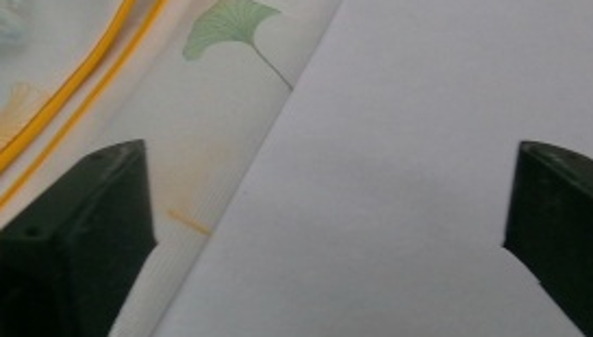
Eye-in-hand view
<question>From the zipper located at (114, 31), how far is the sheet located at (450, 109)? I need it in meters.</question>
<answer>0.165 m</answer>
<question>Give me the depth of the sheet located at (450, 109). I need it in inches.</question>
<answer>7.9 in</answer>
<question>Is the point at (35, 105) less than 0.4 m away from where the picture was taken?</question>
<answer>yep</answer>
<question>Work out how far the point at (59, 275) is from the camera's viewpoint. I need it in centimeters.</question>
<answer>6.7 cm</answer>
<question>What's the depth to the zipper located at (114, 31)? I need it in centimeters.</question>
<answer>23.2 cm</answer>
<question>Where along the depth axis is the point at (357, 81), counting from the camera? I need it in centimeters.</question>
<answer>21.2 cm</answer>
